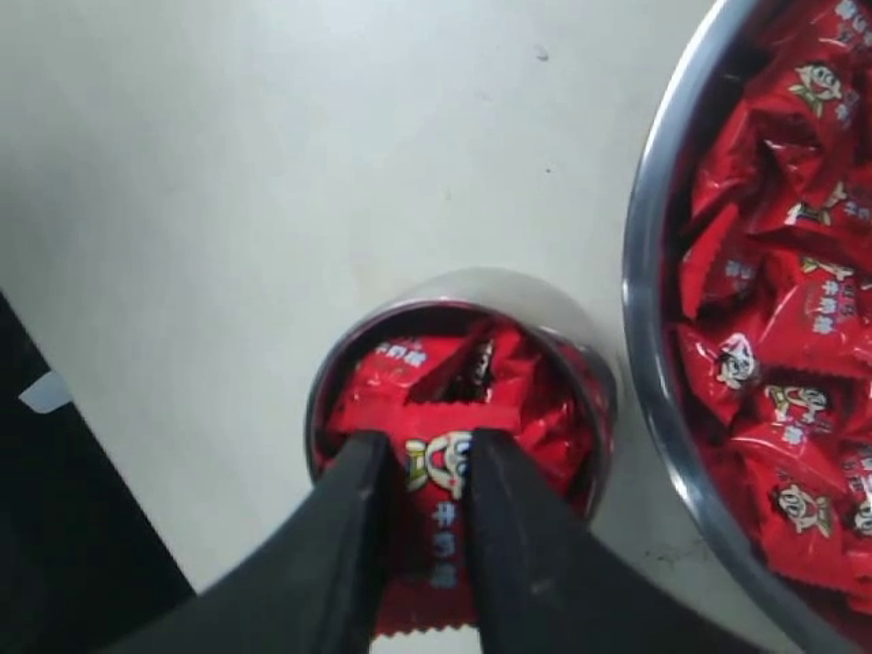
The steel bowl located at (718, 57): nearer than 60 mm to the end effector's fingertips? nope
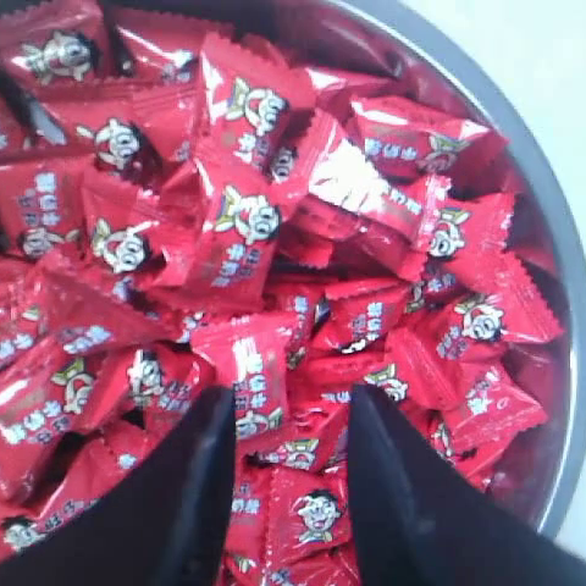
The steel bowl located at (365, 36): nearer than 50 mm to the end effector's fingertips? nope
